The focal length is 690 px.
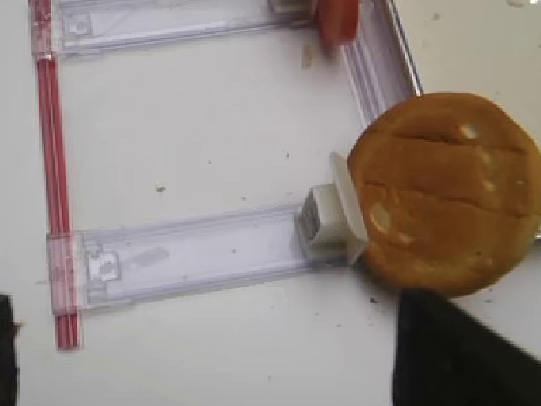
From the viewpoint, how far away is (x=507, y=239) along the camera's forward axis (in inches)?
11.32

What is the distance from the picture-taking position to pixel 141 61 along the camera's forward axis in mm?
365

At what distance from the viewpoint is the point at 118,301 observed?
0.318 m

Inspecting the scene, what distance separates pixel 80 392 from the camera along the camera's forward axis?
302 mm

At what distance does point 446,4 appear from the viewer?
0.393m

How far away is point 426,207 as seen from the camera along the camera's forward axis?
0.304 metres

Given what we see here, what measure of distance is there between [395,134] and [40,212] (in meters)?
0.173

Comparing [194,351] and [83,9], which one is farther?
[83,9]

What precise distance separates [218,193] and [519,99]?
166mm

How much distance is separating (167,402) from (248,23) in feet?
0.671

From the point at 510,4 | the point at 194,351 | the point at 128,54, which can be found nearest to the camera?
the point at 194,351

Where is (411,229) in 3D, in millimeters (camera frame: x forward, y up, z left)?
(306, -11, -60)

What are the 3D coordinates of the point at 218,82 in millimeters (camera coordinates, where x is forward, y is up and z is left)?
(364, 65, 28)

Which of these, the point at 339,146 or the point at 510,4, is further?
the point at 510,4

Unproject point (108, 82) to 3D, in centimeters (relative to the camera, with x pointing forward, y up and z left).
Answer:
(35.9, 6.4, 8.6)

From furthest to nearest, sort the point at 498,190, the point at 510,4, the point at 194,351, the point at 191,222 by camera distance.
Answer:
the point at 510,4, the point at 191,222, the point at 194,351, the point at 498,190

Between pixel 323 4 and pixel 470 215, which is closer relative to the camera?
pixel 470 215

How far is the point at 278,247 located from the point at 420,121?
0.088 metres

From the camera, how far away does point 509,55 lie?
1.259ft

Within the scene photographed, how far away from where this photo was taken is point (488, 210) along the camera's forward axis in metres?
0.290

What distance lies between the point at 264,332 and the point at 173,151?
10.2 centimetres

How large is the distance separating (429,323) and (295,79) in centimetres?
27.6

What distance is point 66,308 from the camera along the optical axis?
0.314m
